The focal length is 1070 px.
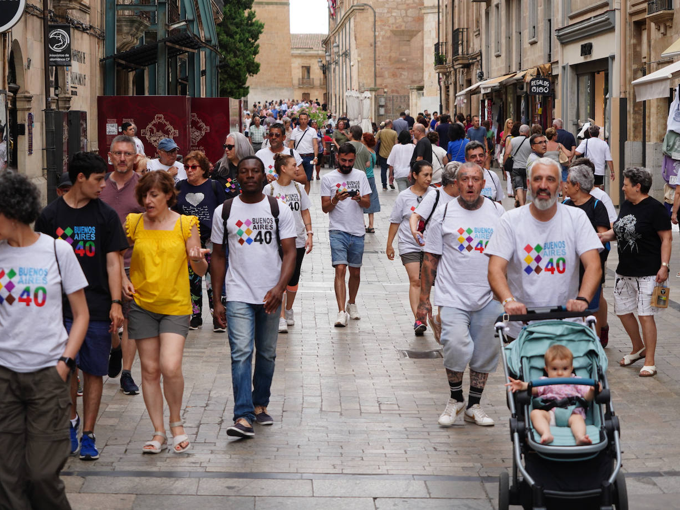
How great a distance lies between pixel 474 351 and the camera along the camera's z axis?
277 inches

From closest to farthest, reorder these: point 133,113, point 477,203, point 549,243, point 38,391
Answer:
point 38,391, point 549,243, point 477,203, point 133,113

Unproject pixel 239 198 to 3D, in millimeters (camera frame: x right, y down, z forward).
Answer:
(-649, -366, 6914)

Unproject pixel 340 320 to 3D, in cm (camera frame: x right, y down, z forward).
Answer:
(1, 65, 1056)

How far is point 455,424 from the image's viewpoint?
7.11m

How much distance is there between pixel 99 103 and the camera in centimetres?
1816

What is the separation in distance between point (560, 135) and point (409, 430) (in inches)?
552

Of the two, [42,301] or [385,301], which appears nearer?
[42,301]

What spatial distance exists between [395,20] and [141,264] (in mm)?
72644

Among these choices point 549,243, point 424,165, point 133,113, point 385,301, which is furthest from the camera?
point 133,113

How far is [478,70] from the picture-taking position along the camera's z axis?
139 feet

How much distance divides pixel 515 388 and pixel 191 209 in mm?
5104

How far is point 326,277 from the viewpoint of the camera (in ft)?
45.8

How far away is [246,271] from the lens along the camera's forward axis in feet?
22.2

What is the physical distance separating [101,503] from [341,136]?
22950 mm

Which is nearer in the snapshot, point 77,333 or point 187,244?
point 77,333

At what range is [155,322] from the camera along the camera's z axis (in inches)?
252

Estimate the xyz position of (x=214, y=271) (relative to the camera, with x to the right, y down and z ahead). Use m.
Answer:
(-0.81, 0.11, 6.88)

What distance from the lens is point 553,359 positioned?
17.1 ft

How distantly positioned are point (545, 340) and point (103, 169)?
8.74ft

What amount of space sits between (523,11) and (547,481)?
3109 centimetres

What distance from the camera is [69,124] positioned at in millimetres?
19465

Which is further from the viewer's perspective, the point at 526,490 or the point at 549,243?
the point at 549,243
